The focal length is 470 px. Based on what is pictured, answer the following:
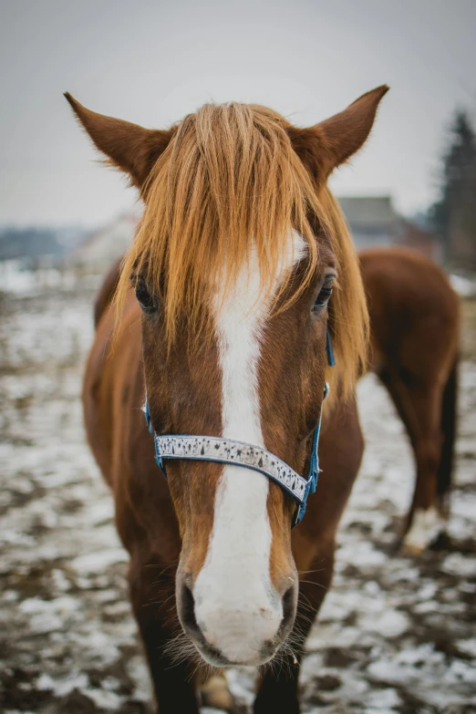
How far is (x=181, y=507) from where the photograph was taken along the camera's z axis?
114 centimetres

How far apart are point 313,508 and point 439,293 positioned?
107 inches

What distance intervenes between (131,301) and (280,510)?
158 cm

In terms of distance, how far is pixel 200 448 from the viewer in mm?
1010

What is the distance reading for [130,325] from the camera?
1.96 meters

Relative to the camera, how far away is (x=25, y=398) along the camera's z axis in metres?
6.84

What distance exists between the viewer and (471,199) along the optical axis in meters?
30.3

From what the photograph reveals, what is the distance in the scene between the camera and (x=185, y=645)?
4.03 feet

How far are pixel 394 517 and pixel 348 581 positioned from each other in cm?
99

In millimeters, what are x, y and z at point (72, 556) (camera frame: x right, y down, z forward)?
(-1158, 1397, 3318)

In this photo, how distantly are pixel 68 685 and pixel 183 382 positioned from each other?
204 centimetres

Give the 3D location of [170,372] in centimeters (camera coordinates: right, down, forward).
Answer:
(-17, 4, 116)

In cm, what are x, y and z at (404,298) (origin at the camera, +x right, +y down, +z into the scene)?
(131, -46, 373)

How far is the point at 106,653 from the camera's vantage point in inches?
98.3

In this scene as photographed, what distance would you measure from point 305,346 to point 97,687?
6.97ft

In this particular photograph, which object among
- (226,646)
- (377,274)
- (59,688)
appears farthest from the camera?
(377,274)

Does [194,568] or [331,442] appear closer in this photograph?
[194,568]

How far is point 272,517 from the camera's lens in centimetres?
97

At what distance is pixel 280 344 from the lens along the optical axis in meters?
1.09

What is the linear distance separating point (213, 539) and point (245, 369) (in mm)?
348

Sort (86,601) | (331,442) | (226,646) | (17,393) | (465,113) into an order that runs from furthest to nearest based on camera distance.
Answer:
(465,113) > (17,393) > (86,601) > (331,442) > (226,646)

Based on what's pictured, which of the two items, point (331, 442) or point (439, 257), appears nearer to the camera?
point (331, 442)

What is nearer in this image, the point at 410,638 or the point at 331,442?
the point at 331,442
